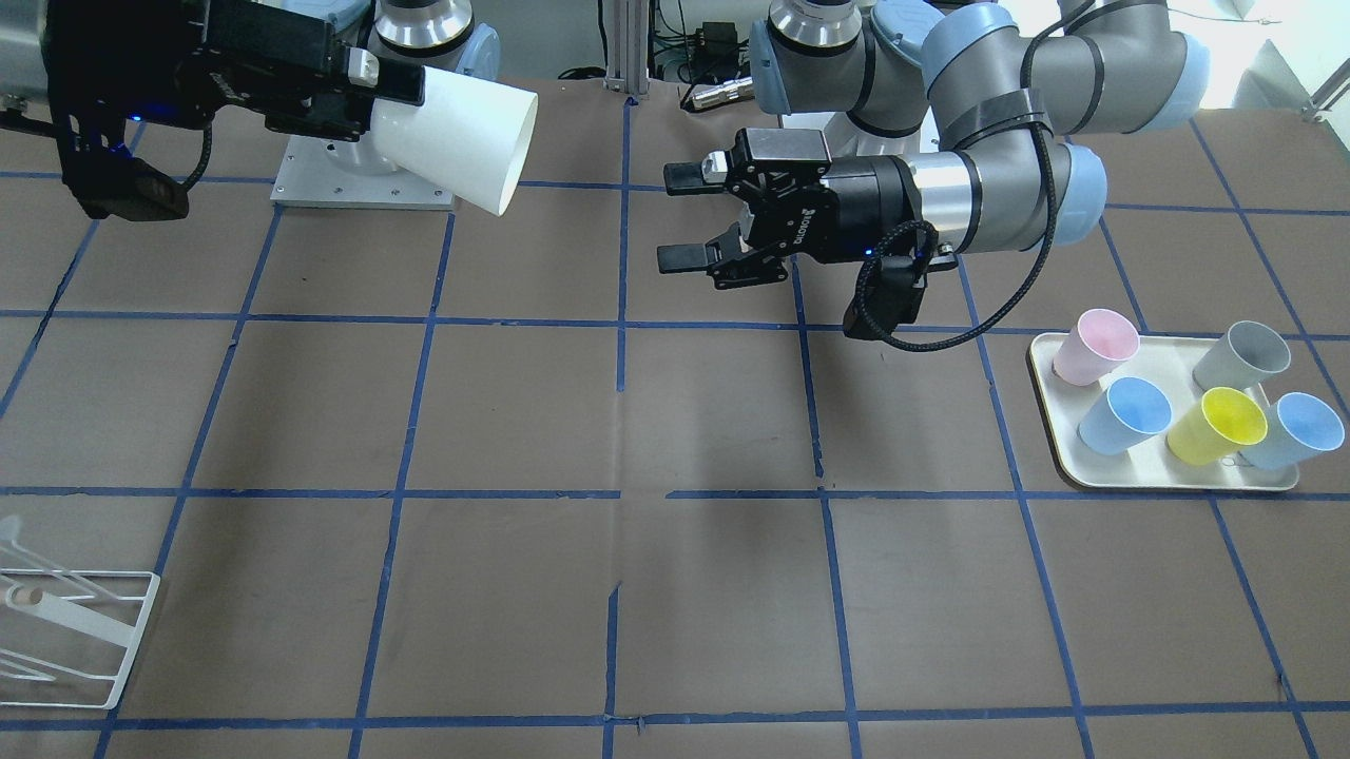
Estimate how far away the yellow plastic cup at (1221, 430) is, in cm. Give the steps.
Edges: (1192, 463), (1250, 397)
Actual span ≈ 10.1 cm
Apparent span = sqrt((1250 - 1192)^2 + (463 - 397)^2) = 88 px
Focal length ≈ 730 px
Distance = focal length * actual span / apparent span = 730 * 10.1 / 88 = 83.8 cm
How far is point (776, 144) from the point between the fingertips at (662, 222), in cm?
10.0
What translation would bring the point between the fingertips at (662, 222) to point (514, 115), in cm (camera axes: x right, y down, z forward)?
-8.6, -4.3, -9.2
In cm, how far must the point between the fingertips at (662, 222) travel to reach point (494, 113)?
14.2
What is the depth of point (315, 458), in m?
0.862
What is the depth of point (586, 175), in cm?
109.9
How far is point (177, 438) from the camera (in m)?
0.863
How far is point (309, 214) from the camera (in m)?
1.040
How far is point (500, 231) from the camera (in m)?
1.039
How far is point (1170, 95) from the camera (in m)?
0.569
